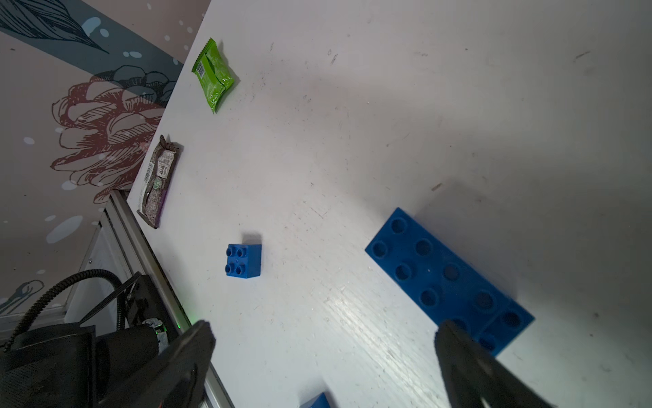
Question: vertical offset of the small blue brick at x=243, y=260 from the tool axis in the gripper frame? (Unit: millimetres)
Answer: You'd move 70mm down.

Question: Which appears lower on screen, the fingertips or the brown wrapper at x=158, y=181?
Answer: In the image, the fingertips appear lower than the brown wrapper at x=158, y=181.

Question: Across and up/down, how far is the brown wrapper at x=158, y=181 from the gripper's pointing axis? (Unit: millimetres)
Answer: Move 253mm left and 41mm down.

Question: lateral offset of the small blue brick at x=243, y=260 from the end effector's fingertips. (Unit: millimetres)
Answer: From here, 85mm left.

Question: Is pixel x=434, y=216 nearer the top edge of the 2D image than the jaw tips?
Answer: Yes.

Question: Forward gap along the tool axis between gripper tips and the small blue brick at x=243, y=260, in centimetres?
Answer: Close to 12.4cm.

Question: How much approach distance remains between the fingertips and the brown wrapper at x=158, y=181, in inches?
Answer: Something like 10.2in.

